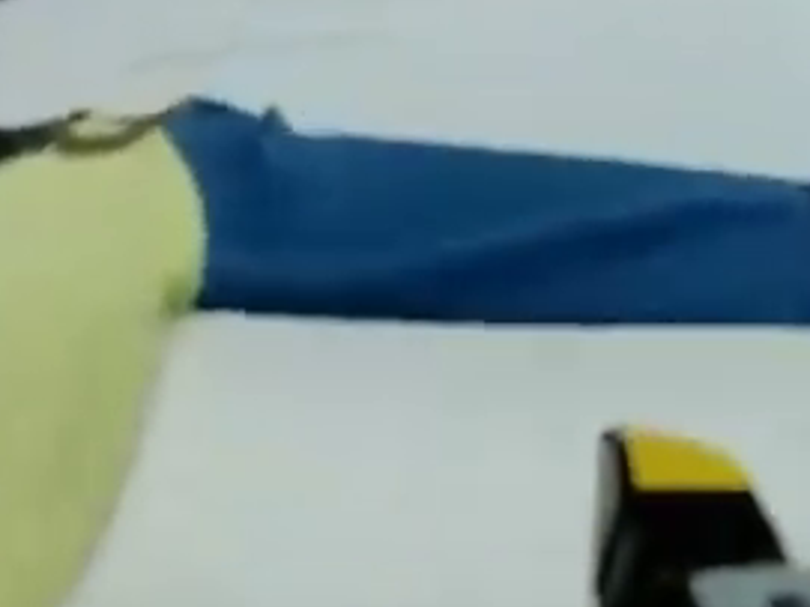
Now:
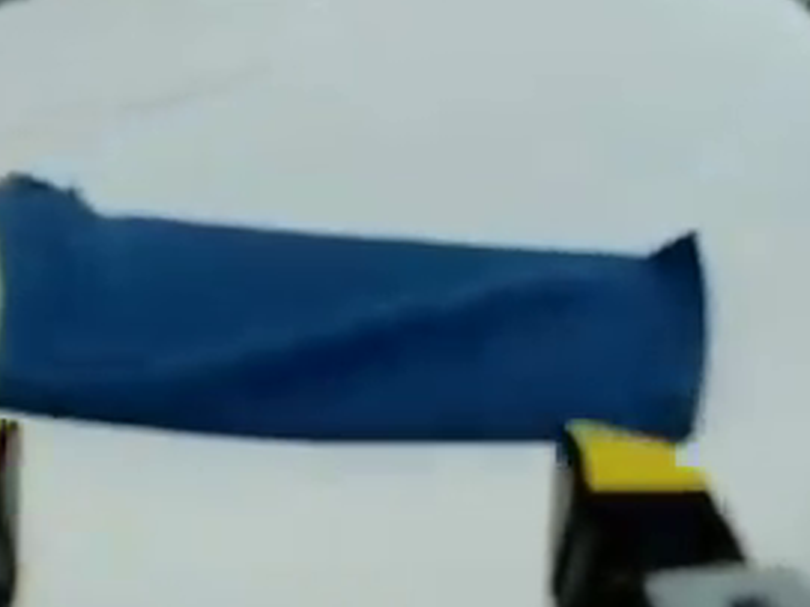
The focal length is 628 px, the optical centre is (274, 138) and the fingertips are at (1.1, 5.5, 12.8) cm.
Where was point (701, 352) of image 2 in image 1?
out of view
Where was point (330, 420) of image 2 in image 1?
[528, 313]
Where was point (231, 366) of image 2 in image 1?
[428, 268]
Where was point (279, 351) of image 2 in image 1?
[472, 255]
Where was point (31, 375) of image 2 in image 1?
[242, 277]
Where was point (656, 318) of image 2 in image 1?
out of view
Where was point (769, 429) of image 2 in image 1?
out of view
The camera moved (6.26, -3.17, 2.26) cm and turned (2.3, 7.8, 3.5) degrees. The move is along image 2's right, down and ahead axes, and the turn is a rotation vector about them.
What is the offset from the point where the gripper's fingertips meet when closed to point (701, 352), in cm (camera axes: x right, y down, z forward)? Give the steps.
In image 1: out of view, so can't triangulate
Depth by eye ≈ 17.5 cm
Right of the camera ≈ 15.1 cm
Down from the camera ≈ 7.6 cm
Offset = (right, down, depth) − fingertips = (15.1, 7.6, 17.5) − (1.1, 5.5, 12.8) = (14.0, 2.1, 4.7) cm
Between the fingers? no
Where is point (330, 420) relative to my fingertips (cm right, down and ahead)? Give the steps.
In image 1: (528, 313)
Lens distortion: too large to triangulate
Depth by eye ≈ 21.0 cm
Right of the camera ≈ 2.0 cm
Down from the camera ≈ 10.2 cm
Offset = (right, down, depth) − fingertips = (2.0, 10.2, 21.0) − (1.1, 5.5, 12.8) = (0.9, 4.7, 8.2) cm
Between the fingers? no
